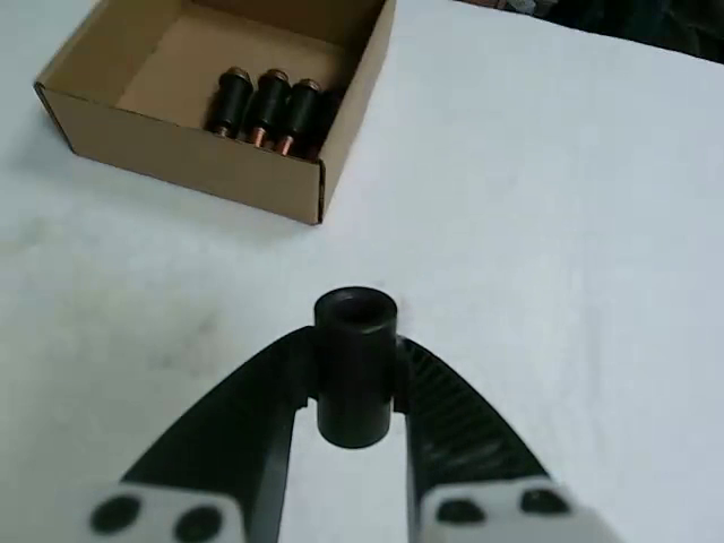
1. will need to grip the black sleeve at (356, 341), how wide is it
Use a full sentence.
The black sleeve at (356, 341) is approximately 2.1 centimeters in width.
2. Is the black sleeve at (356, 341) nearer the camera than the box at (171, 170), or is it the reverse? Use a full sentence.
Between the black sleeve at (356, 341) and the box at (171, 170), the one that comes first in depth is the black sleeve.
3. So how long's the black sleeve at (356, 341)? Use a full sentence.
From one end to the other, the black sleeve at (356, 341) is roughly 4.4 centimeters.
